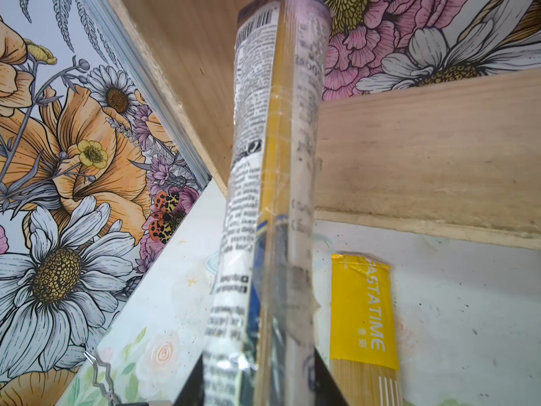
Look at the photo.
point (x=55, y=288) or point (x=191, y=69) farther away	point (x=55, y=288)
point (x=157, y=129) farther than point (x=20, y=50) by (centimetres)	24.5
depth reading for point (x=234, y=232) (centimetres)	7.6
